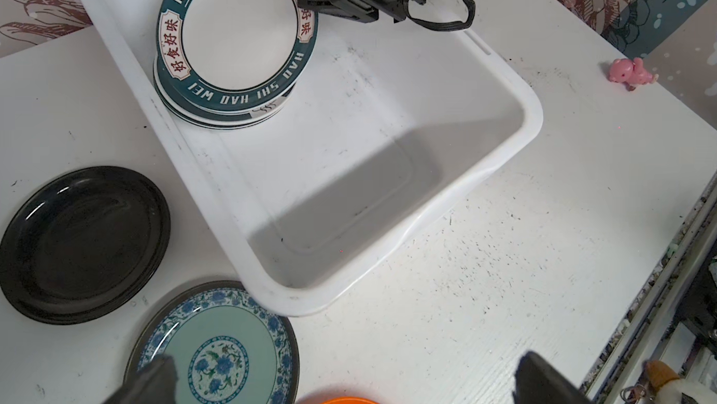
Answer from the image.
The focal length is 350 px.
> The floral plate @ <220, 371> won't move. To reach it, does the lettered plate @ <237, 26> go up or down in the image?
down
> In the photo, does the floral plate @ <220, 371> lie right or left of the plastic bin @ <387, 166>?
left
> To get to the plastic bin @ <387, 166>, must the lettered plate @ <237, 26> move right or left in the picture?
right
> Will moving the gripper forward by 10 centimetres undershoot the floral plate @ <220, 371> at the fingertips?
yes
